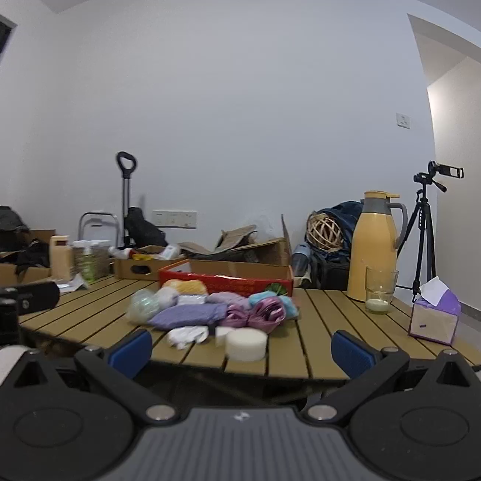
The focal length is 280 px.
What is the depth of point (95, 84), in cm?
135.9
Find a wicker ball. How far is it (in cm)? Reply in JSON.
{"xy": [323, 231], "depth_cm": 124.5}
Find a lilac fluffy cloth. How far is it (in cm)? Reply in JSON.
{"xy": [183, 314], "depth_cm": 47.2}
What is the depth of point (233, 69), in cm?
131.4
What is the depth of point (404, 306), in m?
0.681
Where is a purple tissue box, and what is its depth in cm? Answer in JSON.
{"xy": [431, 323], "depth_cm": 42.6}
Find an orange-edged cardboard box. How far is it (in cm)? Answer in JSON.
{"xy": [228, 281], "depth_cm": 64.4}
